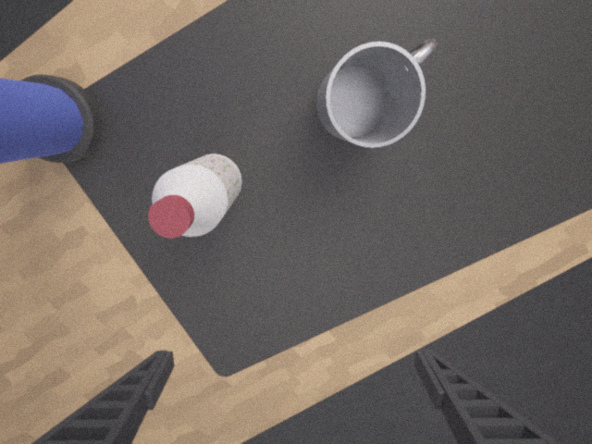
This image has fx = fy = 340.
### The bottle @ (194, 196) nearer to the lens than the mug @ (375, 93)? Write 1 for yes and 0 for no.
1

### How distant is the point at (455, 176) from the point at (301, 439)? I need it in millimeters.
1298 mm

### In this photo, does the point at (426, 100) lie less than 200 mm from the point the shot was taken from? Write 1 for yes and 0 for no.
0

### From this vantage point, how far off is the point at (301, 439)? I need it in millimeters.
1324 mm

